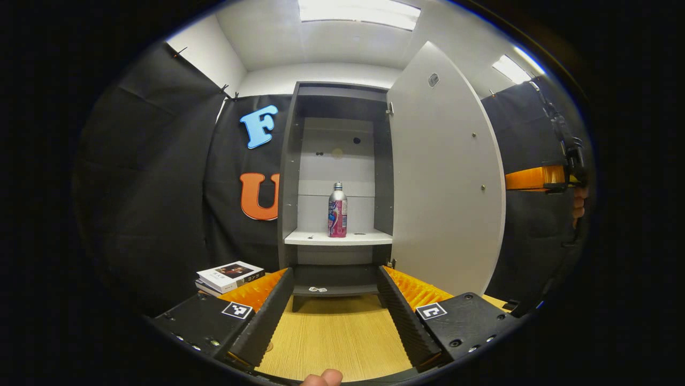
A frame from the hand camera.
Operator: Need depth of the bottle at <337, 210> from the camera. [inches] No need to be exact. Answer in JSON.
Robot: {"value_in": 22}
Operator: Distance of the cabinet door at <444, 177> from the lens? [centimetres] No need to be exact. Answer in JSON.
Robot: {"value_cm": 30}
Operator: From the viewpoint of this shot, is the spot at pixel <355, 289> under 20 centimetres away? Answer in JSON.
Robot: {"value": false}
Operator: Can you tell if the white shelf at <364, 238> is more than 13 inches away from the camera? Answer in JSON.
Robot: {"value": true}
